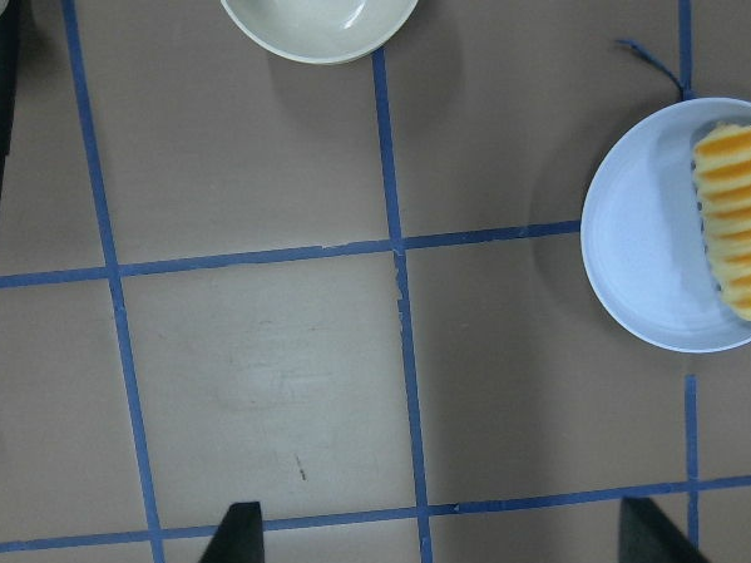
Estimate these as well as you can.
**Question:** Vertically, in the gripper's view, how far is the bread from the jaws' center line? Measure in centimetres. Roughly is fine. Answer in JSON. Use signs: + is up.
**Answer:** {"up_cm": 9}

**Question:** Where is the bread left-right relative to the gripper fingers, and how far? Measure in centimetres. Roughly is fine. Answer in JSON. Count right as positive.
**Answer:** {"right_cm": 26}

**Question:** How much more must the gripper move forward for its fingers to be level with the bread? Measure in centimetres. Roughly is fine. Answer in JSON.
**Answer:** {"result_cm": 29}

